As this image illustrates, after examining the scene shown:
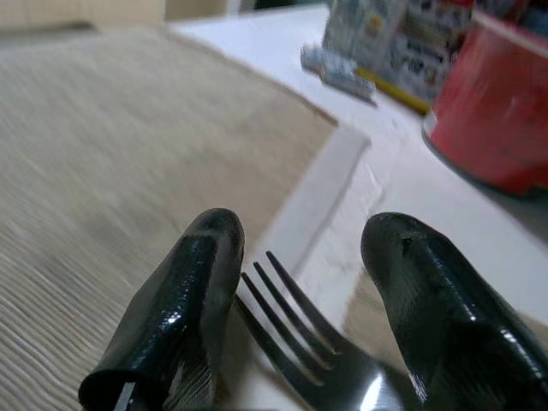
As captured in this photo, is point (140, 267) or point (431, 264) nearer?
point (431, 264)

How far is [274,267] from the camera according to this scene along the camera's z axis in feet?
0.420

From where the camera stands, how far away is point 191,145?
166mm

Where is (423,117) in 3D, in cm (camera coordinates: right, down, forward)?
(13.6, -7.6, 31.0)

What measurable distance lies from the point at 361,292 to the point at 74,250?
0.332 ft

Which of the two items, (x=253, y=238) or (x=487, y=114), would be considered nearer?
(x=253, y=238)

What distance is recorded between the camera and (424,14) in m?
0.286

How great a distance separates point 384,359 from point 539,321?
9.2cm

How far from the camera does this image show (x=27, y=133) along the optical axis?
0.451 ft

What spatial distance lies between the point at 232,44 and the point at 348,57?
4.73 inches

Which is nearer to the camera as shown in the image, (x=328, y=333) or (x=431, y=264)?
(x=431, y=264)

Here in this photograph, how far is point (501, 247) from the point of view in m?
0.193

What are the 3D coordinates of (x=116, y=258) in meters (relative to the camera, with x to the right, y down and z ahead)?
(-0.050, 0.018, 0.109)

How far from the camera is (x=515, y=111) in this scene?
211mm

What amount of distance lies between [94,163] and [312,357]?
0.356 ft

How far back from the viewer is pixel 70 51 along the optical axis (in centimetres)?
19.5

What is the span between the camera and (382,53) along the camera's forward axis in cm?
31.9

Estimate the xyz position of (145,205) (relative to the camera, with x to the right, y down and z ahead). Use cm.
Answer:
(-4.8, 0.2, 12.9)

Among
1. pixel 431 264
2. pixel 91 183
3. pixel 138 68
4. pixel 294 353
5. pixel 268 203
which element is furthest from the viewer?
pixel 138 68

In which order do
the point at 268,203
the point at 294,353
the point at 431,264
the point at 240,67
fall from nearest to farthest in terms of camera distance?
the point at 431,264 < the point at 294,353 < the point at 268,203 < the point at 240,67

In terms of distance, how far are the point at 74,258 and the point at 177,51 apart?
0.605ft

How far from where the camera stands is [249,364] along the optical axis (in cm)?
9.9

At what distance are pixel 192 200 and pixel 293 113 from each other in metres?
0.115
